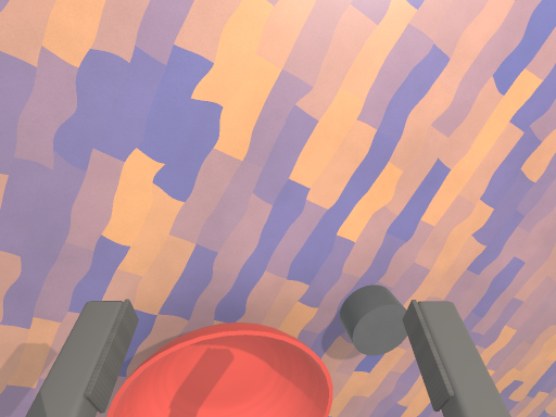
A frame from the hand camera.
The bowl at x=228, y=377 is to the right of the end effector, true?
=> No.
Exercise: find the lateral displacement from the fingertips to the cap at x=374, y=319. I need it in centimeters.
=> 6.8 cm right.
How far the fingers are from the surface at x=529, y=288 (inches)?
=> 10.9 in.
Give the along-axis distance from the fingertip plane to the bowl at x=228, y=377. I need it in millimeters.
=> 41 mm.
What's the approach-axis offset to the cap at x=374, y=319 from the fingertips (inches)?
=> 2.3 in.
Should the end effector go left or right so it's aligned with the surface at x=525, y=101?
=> Right.
